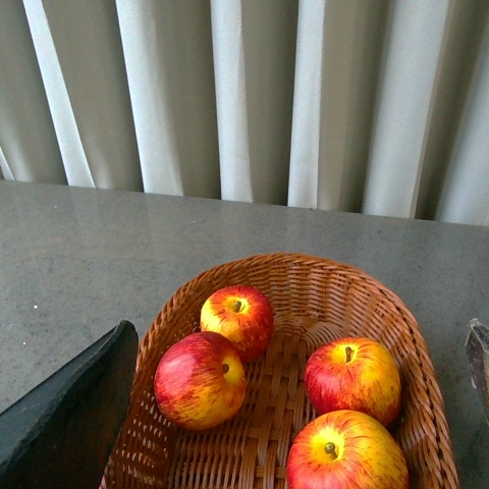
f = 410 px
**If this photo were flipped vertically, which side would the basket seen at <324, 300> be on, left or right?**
Right.

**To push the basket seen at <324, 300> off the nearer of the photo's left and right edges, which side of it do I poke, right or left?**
Left.

